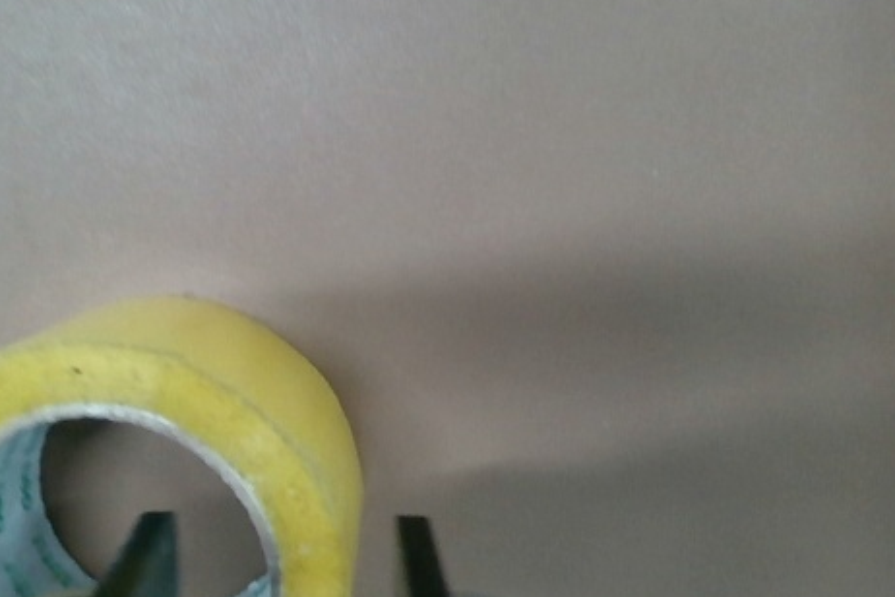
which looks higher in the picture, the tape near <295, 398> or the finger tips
The tape near <295, 398>.
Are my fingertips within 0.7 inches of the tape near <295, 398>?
No.
